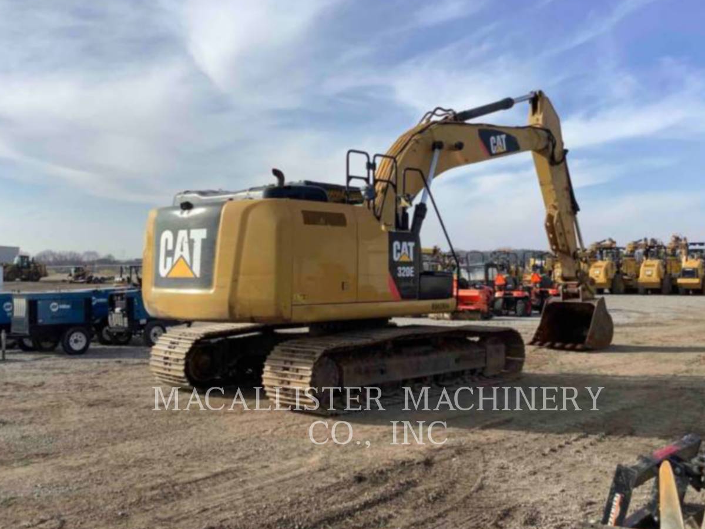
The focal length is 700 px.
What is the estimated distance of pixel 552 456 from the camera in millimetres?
6547

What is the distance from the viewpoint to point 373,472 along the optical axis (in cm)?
604

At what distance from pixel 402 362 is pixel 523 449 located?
2.64 m

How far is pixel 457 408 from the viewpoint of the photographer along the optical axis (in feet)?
28.3

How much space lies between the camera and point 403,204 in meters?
9.42

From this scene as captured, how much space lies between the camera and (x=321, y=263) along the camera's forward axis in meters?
8.26

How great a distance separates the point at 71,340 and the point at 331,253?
8.86 metres

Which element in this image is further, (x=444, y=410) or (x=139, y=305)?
(x=139, y=305)

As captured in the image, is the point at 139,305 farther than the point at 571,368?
Yes

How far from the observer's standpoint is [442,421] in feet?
26.1

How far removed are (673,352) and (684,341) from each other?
2.32m

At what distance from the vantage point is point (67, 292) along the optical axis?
15937 millimetres

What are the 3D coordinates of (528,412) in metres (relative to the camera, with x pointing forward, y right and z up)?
(8.43, 2.11, -1.77)

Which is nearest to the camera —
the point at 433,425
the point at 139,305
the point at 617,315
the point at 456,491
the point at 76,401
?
the point at 456,491

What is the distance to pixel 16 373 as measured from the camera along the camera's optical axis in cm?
1196

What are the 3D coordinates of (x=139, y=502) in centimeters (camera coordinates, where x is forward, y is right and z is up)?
(530, -158, -177)

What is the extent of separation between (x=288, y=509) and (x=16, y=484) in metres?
2.34

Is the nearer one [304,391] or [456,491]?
[456,491]

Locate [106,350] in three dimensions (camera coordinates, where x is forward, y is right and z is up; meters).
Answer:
(15.63, -5.41, -1.88)

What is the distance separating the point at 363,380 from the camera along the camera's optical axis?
8.67 meters

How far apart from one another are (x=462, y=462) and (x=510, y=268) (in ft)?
89.9

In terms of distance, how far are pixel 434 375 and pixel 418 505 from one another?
454 centimetres

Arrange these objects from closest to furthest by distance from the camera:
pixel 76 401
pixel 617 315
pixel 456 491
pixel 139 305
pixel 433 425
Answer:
pixel 456 491 → pixel 433 425 → pixel 76 401 → pixel 139 305 → pixel 617 315
